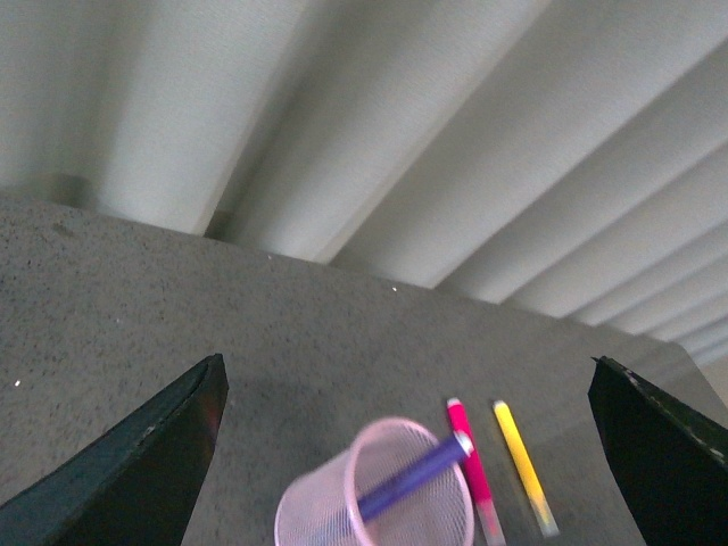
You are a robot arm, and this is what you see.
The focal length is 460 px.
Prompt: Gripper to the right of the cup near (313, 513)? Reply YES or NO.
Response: YES.

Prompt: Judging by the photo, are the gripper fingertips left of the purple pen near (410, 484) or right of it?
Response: left

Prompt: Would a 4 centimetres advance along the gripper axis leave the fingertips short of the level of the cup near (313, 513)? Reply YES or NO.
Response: YES.

